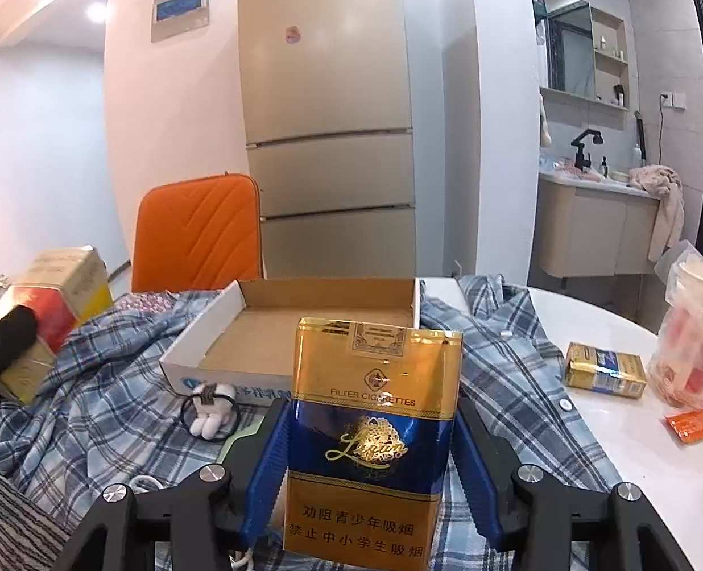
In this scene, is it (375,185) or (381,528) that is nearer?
(381,528)

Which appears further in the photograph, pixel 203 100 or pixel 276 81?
pixel 203 100

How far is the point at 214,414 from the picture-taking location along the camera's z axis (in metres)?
0.265

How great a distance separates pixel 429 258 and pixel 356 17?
1.194 metres

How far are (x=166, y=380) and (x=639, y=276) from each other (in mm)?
2230

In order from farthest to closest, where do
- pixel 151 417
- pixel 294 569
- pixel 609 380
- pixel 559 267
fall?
pixel 559 267, pixel 151 417, pixel 609 380, pixel 294 569

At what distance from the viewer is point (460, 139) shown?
4.149ft

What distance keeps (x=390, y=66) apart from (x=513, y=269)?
870 mm

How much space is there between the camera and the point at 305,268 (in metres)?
1.173

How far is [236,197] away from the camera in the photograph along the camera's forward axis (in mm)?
585

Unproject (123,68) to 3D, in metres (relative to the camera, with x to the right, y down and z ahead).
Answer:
(-1.172, -1.134, 1.242)

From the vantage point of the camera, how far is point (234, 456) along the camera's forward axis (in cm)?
8.1

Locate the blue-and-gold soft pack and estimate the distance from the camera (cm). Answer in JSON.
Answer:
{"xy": [372, 443], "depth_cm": 9.7}

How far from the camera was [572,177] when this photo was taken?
1.124 metres

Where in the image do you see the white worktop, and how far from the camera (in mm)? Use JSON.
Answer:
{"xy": [628, 443], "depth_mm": 200}

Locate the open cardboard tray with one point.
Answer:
[292,329]

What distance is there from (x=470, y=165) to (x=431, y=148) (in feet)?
1.199

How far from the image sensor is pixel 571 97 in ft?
4.351

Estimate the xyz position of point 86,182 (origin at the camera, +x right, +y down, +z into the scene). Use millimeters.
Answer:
(-2415, -988, 2410)

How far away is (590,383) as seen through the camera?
0.865 feet
